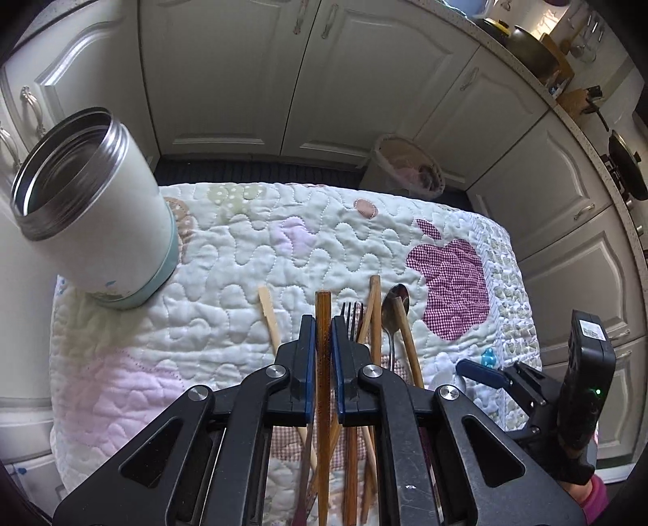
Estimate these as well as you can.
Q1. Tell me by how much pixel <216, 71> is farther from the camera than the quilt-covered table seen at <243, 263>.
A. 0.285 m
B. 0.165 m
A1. A. 0.285 m

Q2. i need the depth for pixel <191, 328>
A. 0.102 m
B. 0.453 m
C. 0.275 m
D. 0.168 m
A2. D. 0.168 m

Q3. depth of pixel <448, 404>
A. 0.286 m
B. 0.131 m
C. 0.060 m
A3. C. 0.060 m

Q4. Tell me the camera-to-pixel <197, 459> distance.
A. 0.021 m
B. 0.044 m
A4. B. 0.044 m

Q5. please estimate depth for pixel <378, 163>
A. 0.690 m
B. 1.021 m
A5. A. 0.690 m

